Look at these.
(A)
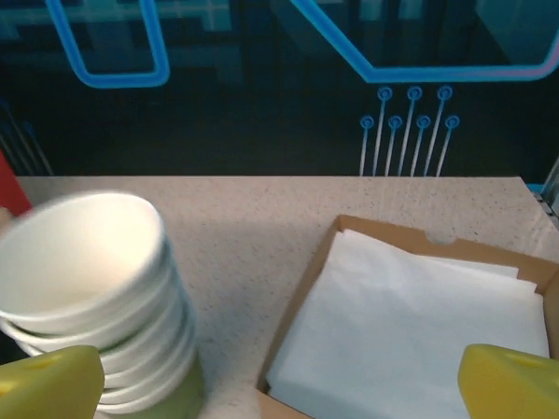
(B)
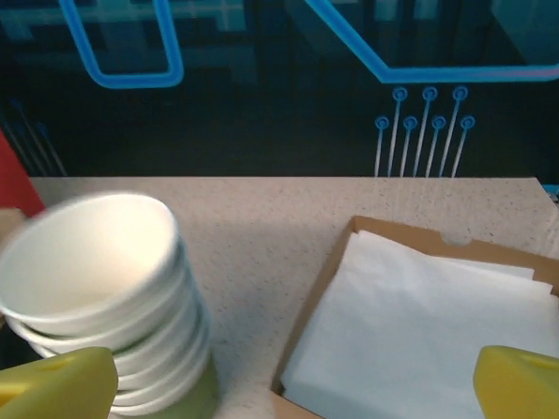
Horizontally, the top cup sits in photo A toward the left.
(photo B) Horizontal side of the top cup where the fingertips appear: right
